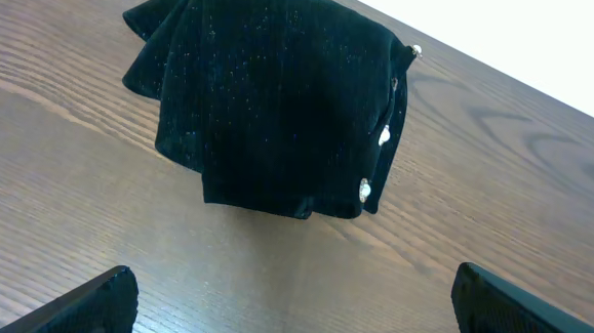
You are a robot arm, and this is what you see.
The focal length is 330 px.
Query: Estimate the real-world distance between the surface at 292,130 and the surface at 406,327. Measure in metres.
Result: 0.247 metres
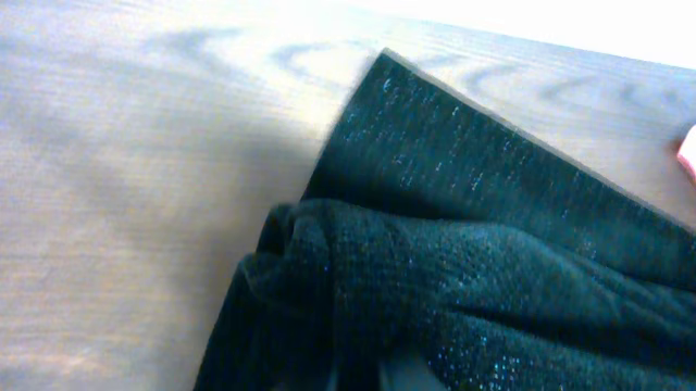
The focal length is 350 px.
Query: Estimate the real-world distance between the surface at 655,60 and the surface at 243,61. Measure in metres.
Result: 0.604 metres
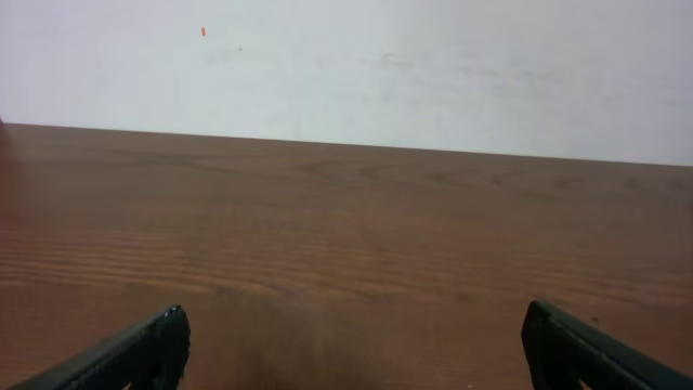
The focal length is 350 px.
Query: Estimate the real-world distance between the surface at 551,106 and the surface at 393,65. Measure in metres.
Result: 0.286 metres
